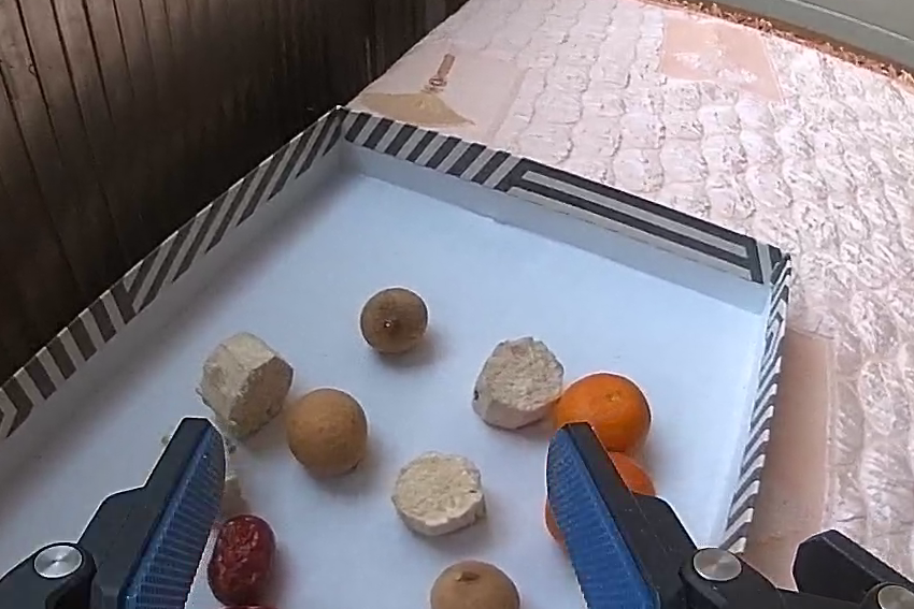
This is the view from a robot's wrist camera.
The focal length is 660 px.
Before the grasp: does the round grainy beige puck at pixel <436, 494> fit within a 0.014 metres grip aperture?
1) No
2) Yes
1
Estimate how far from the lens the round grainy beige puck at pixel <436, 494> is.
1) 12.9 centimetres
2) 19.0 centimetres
2
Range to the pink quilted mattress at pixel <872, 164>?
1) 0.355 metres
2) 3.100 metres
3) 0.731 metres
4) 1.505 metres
1
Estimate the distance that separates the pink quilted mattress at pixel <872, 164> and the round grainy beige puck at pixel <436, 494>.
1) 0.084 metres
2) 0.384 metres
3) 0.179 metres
2
